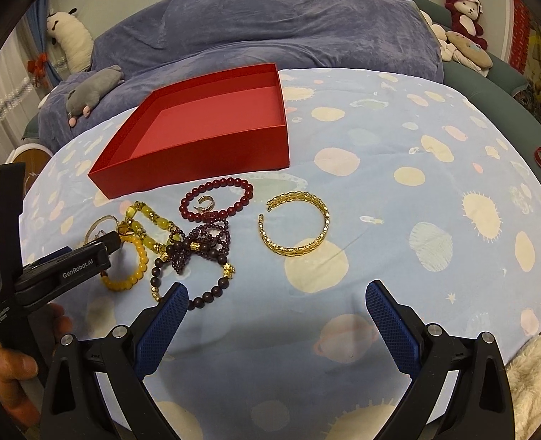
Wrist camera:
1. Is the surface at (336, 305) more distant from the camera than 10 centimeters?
Yes.
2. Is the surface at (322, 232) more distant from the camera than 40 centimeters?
No.
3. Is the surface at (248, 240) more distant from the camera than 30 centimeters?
No.
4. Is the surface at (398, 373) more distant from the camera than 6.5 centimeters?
Yes.
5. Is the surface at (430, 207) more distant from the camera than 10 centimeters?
Yes.
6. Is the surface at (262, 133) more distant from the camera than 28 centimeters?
No.
